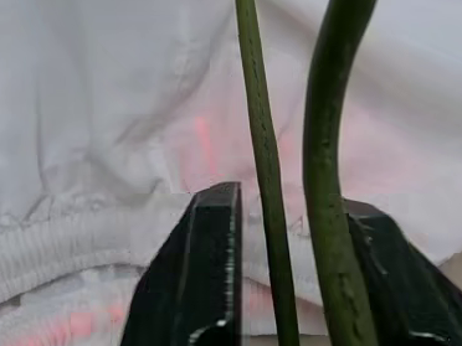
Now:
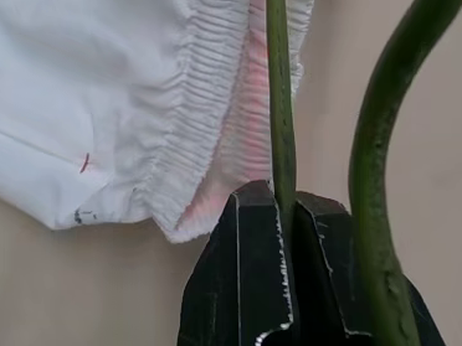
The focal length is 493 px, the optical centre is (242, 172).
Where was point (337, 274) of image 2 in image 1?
on the gripper
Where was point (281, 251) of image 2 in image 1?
on the gripper
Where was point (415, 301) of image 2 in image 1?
on the gripper
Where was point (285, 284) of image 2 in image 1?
on the gripper
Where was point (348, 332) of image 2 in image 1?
on the gripper
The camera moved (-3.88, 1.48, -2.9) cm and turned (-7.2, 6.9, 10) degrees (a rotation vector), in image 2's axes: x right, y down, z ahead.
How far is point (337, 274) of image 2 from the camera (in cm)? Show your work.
Match in image 1: it moves with the camera, so can't triangulate
Depth ≈ 6.4 cm
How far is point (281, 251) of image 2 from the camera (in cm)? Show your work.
Match in image 1: it moves with the camera, so can't triangulate
Depth ≈ 6.9 cm
